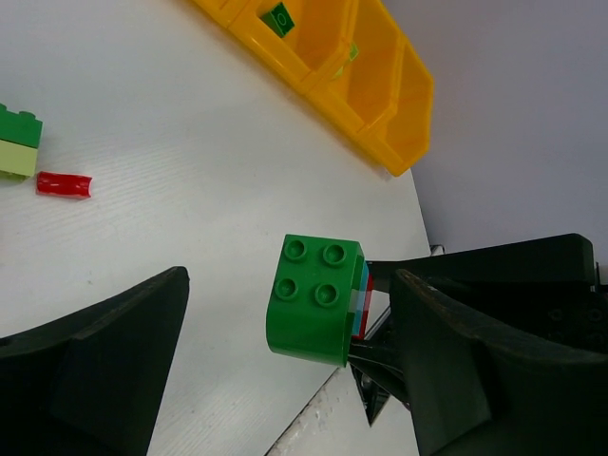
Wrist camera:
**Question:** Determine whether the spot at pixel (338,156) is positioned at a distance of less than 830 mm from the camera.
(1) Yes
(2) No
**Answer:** 1

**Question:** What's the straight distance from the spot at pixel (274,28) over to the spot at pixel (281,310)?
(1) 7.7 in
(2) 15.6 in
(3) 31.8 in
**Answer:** 2

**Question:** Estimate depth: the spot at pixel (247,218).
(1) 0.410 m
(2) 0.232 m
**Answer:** 1

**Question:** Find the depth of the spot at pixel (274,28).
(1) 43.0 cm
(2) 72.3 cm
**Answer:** 1

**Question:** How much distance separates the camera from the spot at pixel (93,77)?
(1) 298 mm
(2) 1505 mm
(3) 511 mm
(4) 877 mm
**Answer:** 1

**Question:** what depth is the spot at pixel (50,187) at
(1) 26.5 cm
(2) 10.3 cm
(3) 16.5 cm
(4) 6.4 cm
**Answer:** 1

